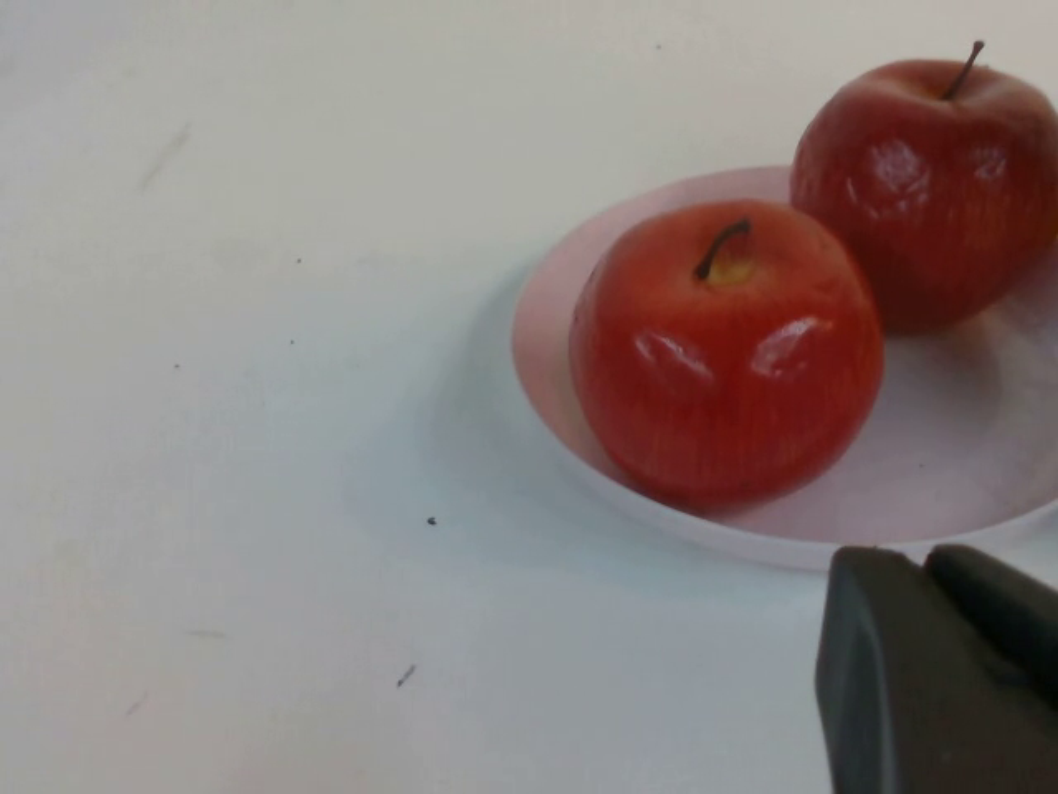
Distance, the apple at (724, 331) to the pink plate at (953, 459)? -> 0.10 meters
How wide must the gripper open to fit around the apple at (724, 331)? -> 0.08 meters
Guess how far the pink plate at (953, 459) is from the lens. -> 0.29 meters
